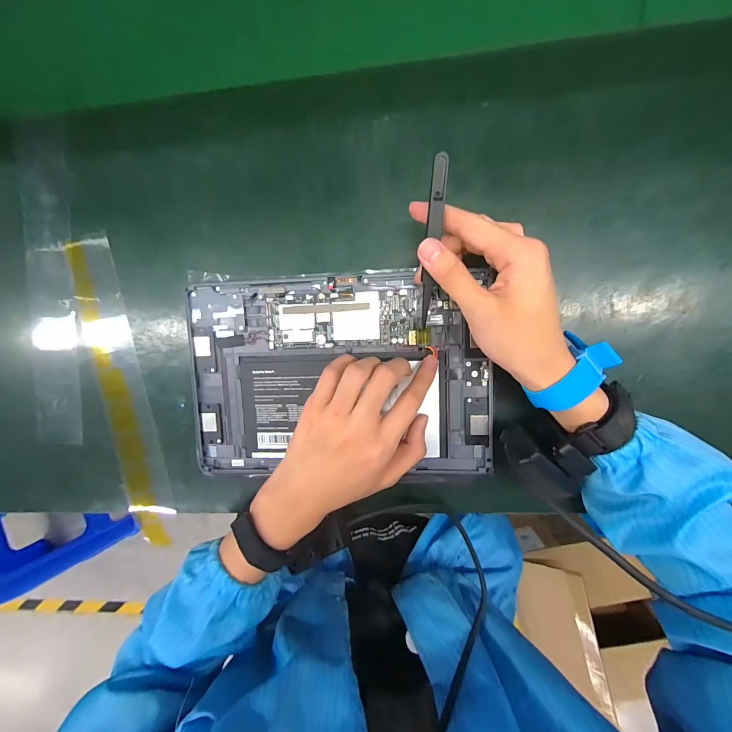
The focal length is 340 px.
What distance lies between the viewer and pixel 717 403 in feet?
0.927

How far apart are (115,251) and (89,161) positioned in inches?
3.24

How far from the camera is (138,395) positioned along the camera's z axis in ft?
1.100

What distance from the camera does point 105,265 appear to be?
32.4 centimetres

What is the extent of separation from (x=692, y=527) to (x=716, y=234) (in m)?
0.229

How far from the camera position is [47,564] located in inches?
36.73

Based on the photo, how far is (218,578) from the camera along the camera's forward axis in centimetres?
27.8

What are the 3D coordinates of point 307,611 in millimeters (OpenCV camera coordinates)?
(-56, 234, 322)

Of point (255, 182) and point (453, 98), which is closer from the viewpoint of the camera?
point (453, 98)

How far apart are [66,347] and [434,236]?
36.6cm

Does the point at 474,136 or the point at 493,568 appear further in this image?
the point at 493,568

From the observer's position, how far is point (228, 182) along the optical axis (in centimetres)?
30.4

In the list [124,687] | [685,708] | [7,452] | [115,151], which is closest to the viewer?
[685,708]

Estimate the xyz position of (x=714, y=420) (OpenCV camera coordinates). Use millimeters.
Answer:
(290, 46, 281)

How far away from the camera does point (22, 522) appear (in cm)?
116.6

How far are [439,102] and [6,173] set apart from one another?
15.82 inches

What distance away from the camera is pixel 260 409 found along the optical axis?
0.297 m

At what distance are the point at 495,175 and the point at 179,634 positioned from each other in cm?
45.4

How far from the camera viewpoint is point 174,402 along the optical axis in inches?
13.03

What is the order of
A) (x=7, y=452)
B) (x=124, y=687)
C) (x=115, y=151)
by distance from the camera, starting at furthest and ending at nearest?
(x=7, y=452)
(x=115, y=151)
(x=124, y=687)

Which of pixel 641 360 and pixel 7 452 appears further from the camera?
pixel 7 452

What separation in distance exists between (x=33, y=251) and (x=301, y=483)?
13.61 inches

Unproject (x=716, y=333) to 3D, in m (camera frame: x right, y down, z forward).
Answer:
(0.290, -0.027, 0.279)
